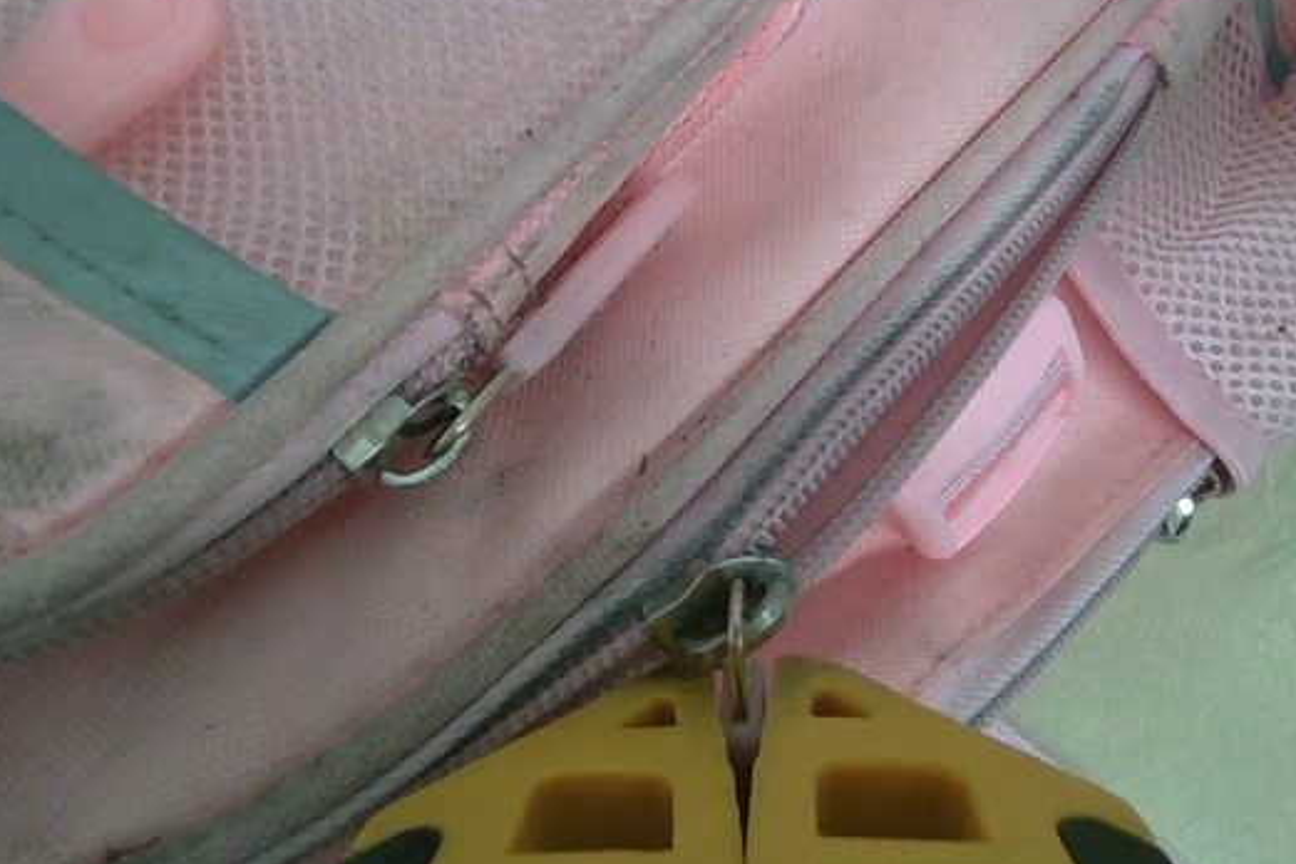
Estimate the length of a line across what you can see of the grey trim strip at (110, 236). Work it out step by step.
Actual size ~ 1.1 cm
Opposite edges: (70, 299), (136, 197)
Apparent size = sqrt((136 - 70)**2 + (299 - 197)**2) = 121 px
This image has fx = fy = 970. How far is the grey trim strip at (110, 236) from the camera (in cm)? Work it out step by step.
Depth = focal length * actual size / apparent size = 970 * 1.1 / 121 = 8.8 cm
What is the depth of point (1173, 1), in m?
0.132
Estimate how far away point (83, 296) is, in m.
0.084
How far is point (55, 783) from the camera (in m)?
0.083
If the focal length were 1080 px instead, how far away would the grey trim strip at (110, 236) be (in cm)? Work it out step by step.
Depth = focal length * actual size / apparent size = 1080 * 1.1 / 121 = 9.8 cm
